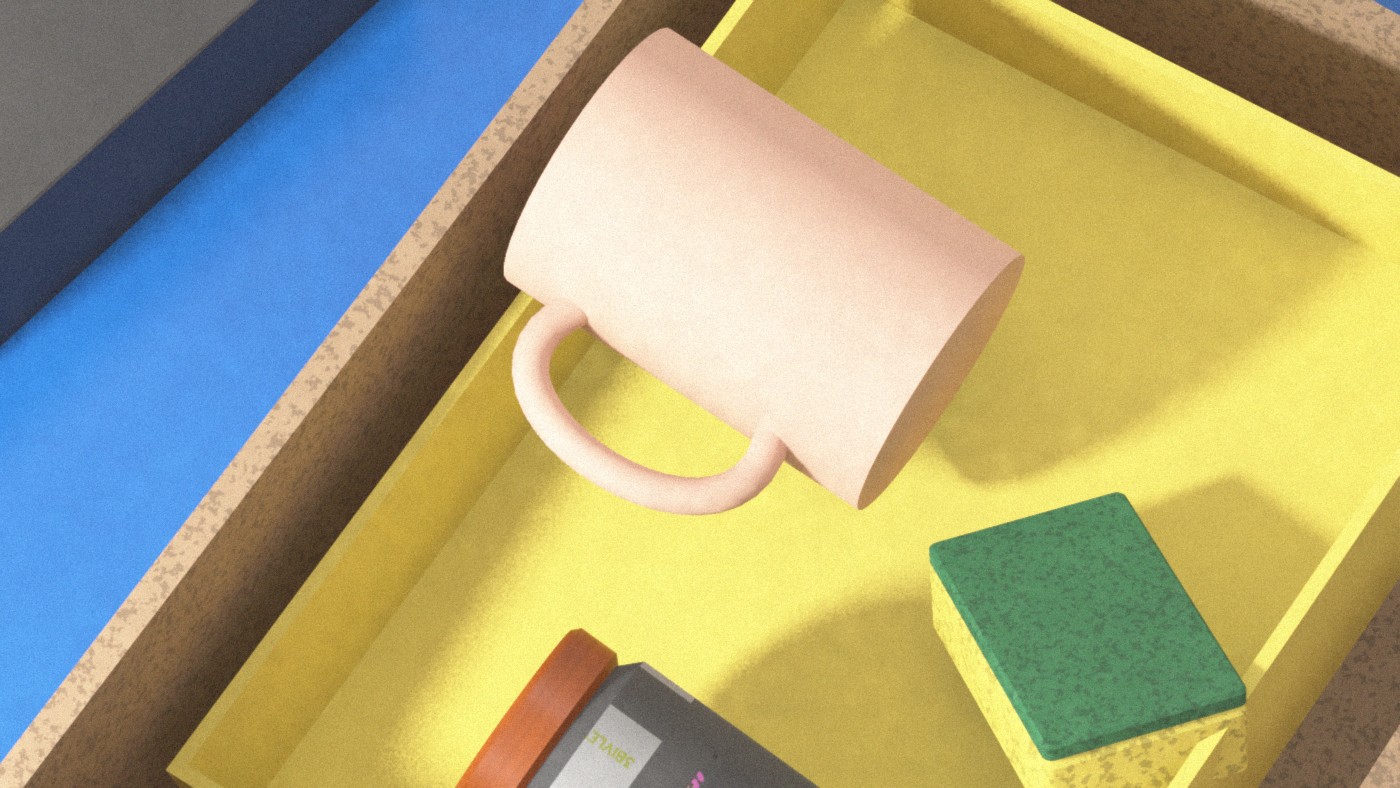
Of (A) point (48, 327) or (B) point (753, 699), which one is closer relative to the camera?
(B) point (753, 699)

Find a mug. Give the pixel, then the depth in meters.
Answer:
(748, 283), 1.357 meters

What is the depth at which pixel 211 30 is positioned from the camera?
1492 millimetres

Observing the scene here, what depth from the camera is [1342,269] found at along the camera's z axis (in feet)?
4.699

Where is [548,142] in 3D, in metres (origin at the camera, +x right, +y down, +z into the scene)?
(-0.042, -0.069, 1.441)

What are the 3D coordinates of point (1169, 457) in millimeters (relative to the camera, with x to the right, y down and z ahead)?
(127, 17, 1419)

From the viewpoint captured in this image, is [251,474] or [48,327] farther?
[48,327]

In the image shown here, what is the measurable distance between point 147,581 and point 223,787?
0.064 meters

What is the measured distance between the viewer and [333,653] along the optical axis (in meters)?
1.428

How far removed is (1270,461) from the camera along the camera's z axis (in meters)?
1.412

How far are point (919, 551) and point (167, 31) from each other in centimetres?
26.5

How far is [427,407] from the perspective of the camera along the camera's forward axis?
1.473 metres

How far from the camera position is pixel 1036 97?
1.476 meters

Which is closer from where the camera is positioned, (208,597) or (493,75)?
(208,597)

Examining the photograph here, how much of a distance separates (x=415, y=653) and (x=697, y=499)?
0.116m

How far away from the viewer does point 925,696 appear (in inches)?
55.24

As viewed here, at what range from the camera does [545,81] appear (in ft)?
4.660

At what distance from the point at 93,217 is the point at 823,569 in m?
0.244
